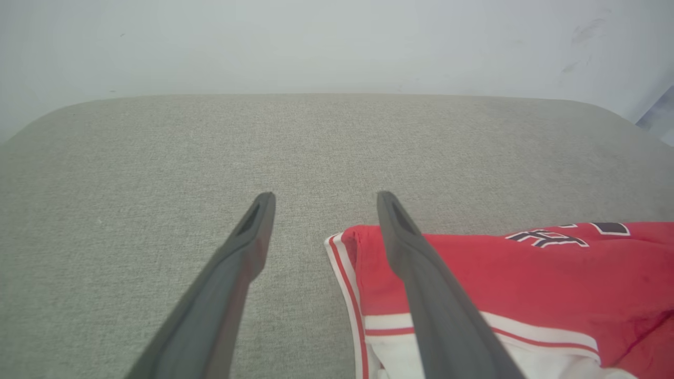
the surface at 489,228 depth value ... 9.5 inches
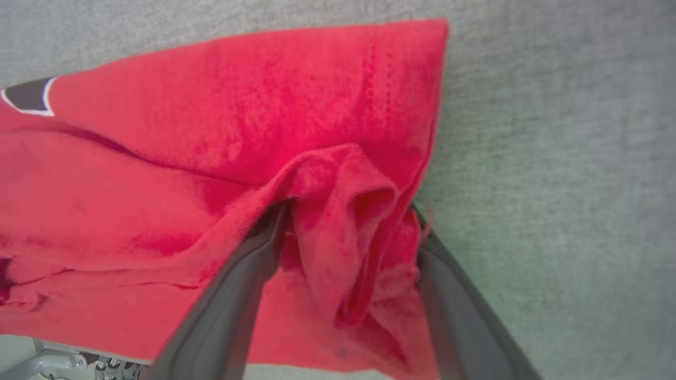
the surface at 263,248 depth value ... 3.2 inches
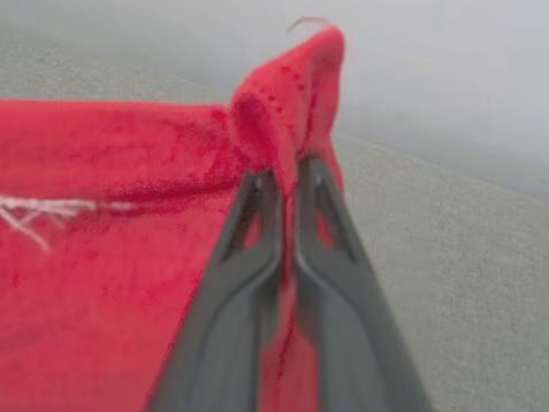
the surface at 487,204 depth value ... 16.9 inches
